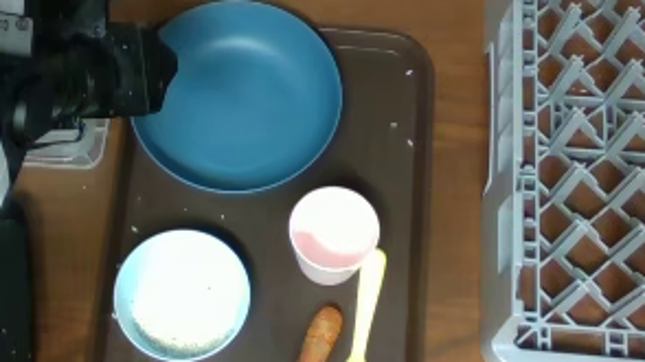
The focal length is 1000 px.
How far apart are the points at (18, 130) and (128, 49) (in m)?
0.16
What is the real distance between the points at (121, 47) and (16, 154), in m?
0.15
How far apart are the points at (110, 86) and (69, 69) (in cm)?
4.9
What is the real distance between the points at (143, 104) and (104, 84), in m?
0.03
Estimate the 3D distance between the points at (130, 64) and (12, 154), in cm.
15.6
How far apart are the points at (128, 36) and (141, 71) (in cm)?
2.6
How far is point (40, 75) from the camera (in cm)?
59.3
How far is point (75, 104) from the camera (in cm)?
66.7
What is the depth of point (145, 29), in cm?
68.8
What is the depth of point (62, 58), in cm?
64.9
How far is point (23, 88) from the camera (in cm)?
55.6
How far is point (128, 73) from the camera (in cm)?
69.4
